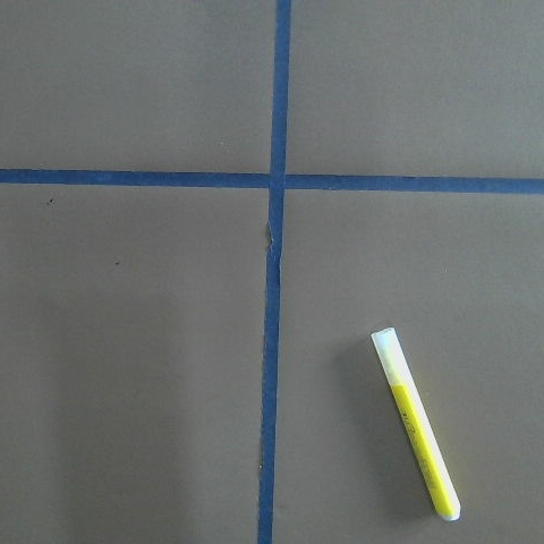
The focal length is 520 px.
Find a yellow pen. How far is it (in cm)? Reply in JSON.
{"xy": [428, 458], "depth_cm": 34.8}
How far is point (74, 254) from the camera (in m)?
0.370
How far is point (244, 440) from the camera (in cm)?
36.5
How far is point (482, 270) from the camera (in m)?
0.355
